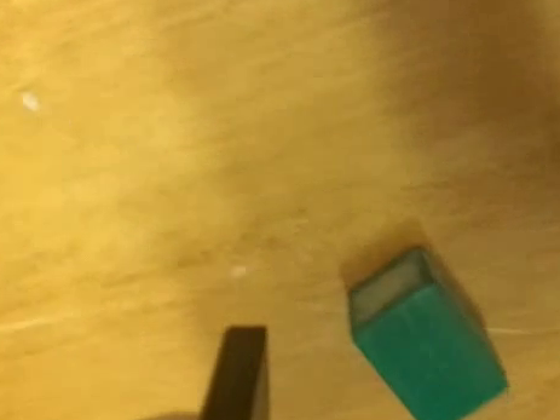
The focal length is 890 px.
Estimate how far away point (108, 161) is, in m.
0.256
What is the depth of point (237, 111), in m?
0.253
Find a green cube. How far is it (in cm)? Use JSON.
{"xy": [419, 333], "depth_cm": 23.7}
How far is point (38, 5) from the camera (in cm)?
24.1
